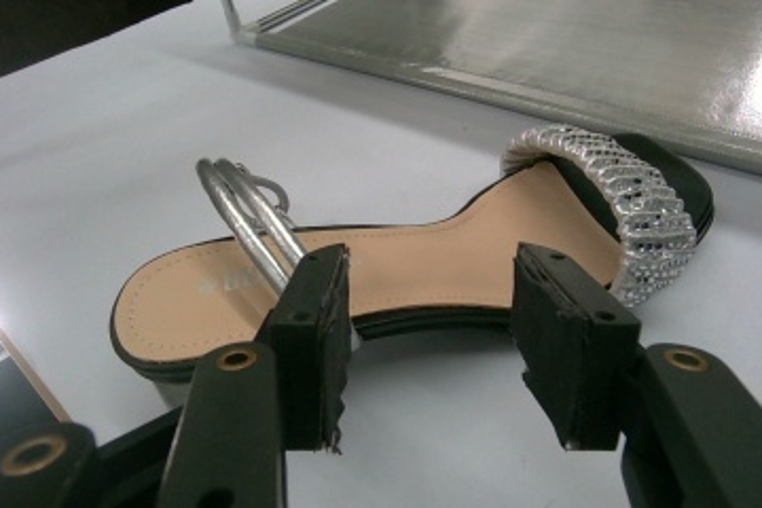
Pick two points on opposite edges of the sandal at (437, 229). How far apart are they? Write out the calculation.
True span ≈ 23.3 cm
Edge pixels: (128, 281), (708, 184)
Span in the image = √((708 − 128)² + (281 − 184)²) = 588 px
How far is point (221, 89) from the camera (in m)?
0.358
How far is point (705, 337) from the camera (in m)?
0.172
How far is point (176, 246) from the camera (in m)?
0.241
